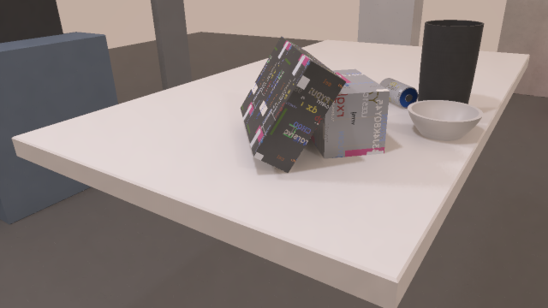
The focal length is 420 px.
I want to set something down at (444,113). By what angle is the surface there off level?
59°
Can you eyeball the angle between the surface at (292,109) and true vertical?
0°
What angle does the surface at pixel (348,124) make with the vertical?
0°
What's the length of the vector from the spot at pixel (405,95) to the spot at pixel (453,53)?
10 cm
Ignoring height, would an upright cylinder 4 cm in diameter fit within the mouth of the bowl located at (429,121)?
Yes
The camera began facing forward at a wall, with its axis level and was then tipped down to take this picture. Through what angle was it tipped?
24°
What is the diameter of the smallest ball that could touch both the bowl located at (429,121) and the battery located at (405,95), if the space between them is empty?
6 cm
